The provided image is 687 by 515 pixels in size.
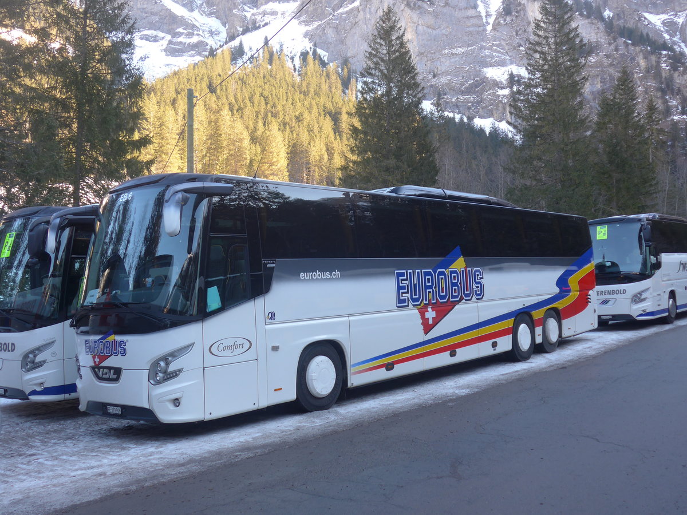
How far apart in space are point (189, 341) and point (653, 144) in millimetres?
48819

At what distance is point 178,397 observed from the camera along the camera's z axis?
6.82 metres

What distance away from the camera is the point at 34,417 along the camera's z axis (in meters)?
8.95

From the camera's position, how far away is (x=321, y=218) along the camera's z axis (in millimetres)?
8617

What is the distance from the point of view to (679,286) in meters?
19.0

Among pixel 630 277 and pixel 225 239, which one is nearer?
pixel 225 239

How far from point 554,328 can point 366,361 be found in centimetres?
641

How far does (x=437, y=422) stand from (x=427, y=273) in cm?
331

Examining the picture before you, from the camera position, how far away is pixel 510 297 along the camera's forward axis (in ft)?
40.2

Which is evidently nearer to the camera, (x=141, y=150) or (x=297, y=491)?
(x=297, y=491)

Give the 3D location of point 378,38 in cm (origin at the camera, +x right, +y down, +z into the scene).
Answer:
(211, -1340, 3691)

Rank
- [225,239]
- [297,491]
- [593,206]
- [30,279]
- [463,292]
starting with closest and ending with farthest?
[297,491], [225,239], [30,279], [463,292], [593,206]

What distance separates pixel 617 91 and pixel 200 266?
45100 mm

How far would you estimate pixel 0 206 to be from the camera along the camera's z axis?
19.1 m

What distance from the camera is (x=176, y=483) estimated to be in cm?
553

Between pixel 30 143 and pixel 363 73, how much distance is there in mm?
22674

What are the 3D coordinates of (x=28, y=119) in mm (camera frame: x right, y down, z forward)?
(-10605, -4633, 20344)

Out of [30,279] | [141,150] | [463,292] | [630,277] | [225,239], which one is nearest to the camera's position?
[225,239]

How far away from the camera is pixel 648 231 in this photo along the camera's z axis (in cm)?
1677

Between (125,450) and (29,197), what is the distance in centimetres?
1423

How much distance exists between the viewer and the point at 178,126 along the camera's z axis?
6950cm

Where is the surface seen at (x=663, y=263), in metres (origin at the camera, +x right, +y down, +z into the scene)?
(9.43, 0.18, 17.80)

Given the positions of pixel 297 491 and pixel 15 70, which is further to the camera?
pixel 15 70
